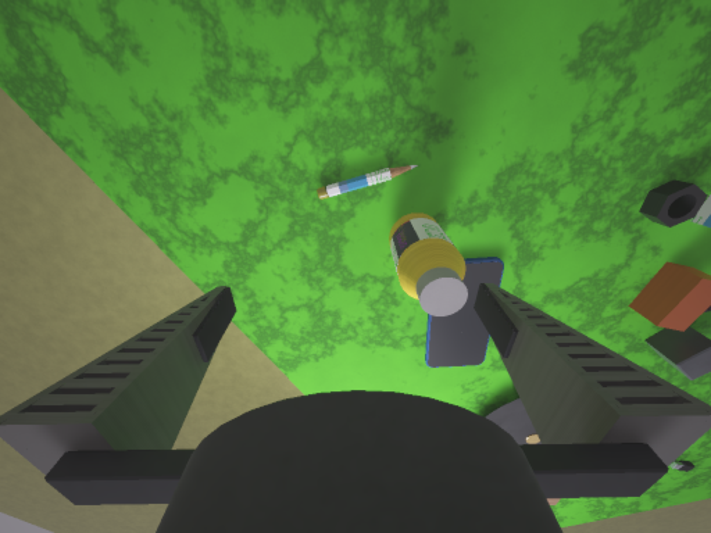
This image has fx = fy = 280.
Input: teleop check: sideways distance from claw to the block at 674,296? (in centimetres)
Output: Approximately 30.2 centimetres to the right.
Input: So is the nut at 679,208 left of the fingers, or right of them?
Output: Confirmed: right.
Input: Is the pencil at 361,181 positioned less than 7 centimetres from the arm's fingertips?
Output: No.
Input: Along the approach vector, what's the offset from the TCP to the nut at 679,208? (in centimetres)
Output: 12.8 centimetres.
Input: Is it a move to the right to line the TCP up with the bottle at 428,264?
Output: Yes.
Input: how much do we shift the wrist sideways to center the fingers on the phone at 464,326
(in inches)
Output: Maybe 4.7 inches to the right.
